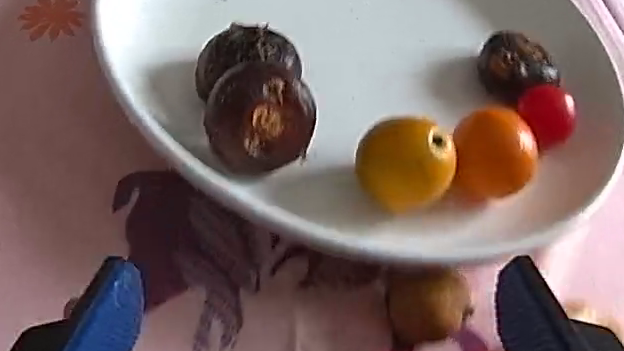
Q1. With a horizontal ruler's zero at the left edge of the photo, which has the larger reading, the yellow fruit located at x=404, y=162 or the small red tomato located at x=547, y=112?
A1. the small red tomato

Q2. Tapping the small red tomato located at x=547, y=112 on its left side as the camera sees it: will that move the small red tomato located at x=547, y=112 away from the yellow fruit located at x=404, y=162?
A2. yes

